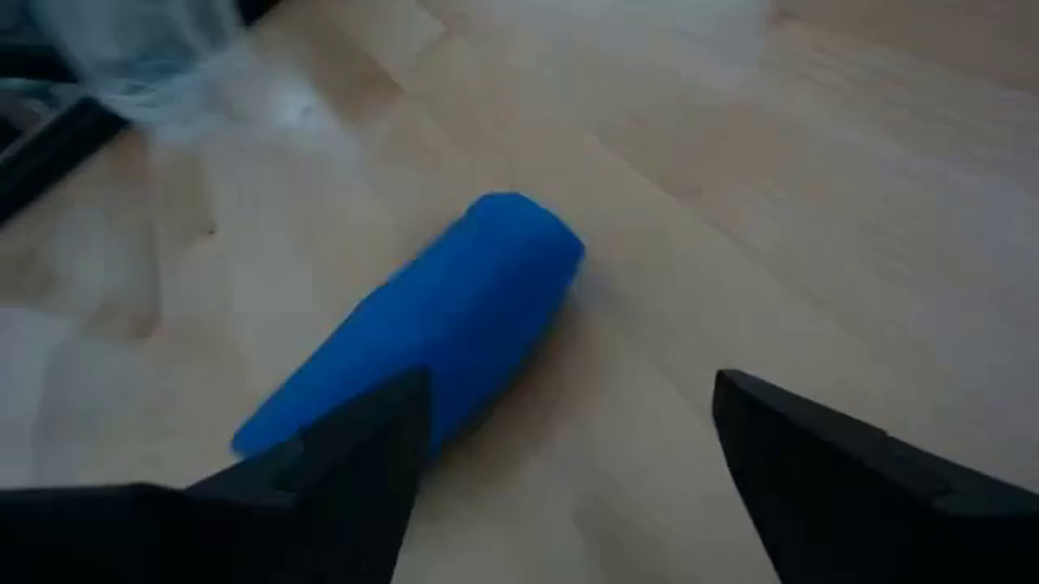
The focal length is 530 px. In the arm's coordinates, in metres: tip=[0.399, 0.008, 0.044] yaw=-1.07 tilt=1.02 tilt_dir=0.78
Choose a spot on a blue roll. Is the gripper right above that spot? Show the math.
Blue roll: pixel (456, 317)
Spot straight below the gripper: (633, 447)
Offset right in the picture ≈ -0.034 m
Offset up in the picture ≈ 0.029 m
Picture right, in the arm's axes = (cos(yaw), sin(yaw)) = (cos(-1.07), sin(-1.07)) = (0.480, -0.877)
Picture up, in the arm's axes = (-sin(yaw), cos(yaw)) = (0.877, 0.480)
Move = offset right × picture right + offset up × picture up = -0.034 × (0.480, -0.877) + 0.029 × (0.877, 0.480) = (0.009, 0.044) m
Goal = tip + move = (0.399, 0.008) + (0.009, 0.044) = (0.408, 0.052) m
Length of the move = √(0.009² + 0.044²) = 0.045 m
Lined up (within 0.02 m)? 0.045 ≥ 0.02, so no
